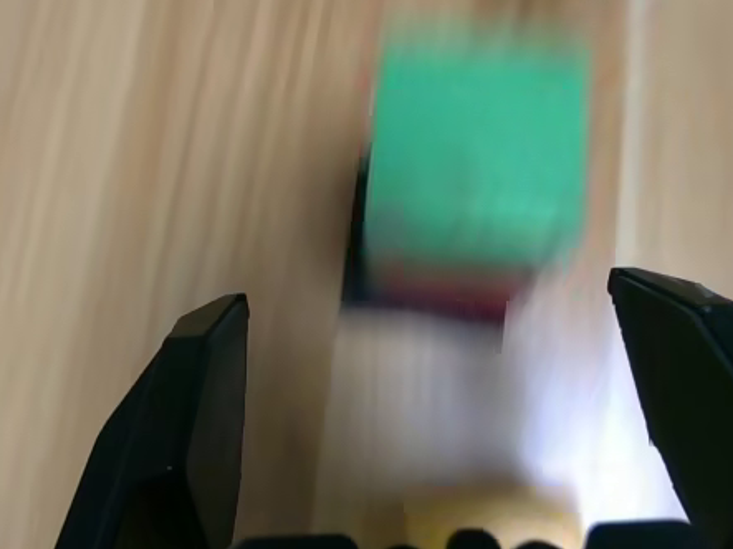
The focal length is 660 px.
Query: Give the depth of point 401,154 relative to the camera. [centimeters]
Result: 12.6
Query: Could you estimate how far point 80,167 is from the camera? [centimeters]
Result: 20.9
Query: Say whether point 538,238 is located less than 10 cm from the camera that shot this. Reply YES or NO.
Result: NO
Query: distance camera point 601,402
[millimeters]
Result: 190
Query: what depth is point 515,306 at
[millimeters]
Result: 197
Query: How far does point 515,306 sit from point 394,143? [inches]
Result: 3.4
